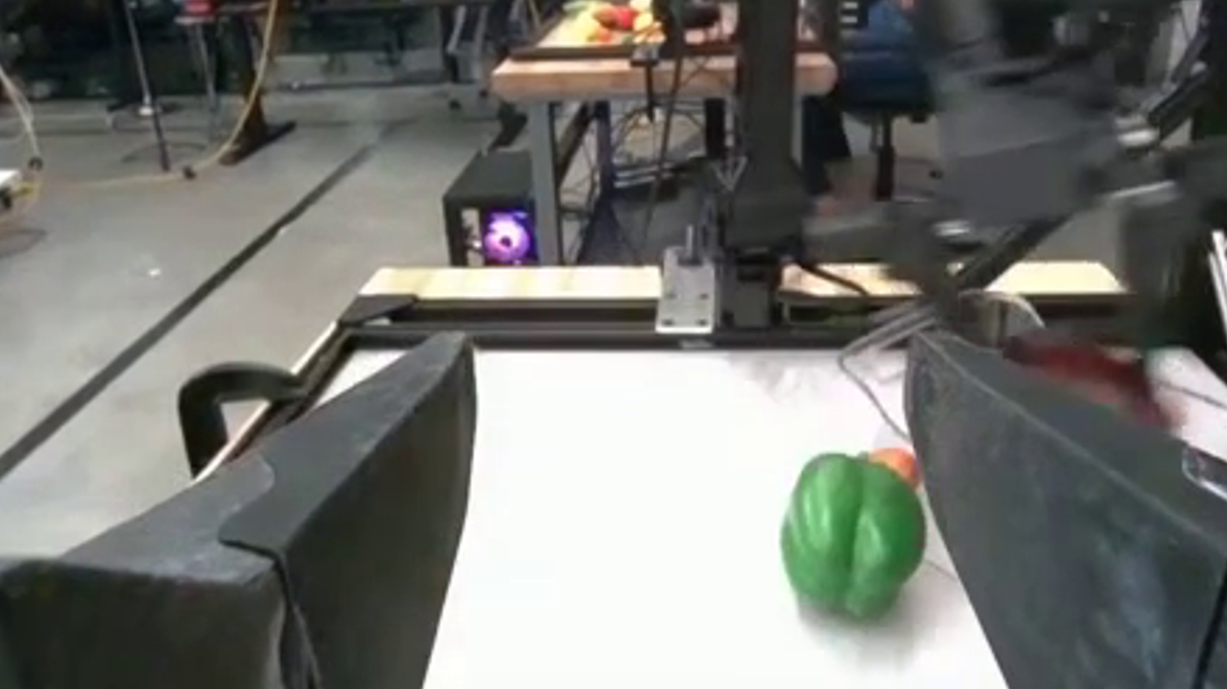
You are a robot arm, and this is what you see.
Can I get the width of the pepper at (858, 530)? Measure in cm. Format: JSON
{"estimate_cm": 7.7}
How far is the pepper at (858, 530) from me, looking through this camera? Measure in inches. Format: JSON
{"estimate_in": 19.5}
